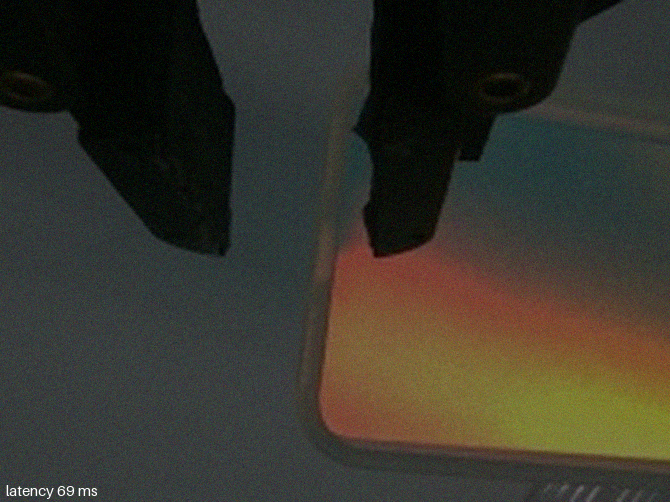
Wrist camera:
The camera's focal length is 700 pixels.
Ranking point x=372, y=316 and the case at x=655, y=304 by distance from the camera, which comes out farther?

the case at x=655, y=304

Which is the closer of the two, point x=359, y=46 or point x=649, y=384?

point x=649, y=384

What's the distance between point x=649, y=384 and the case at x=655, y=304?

1.7 centimeters

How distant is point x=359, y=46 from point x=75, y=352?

13.9 centimeters

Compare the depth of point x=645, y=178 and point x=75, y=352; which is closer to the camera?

point x=645, y=178

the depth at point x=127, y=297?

23.7 centimeters

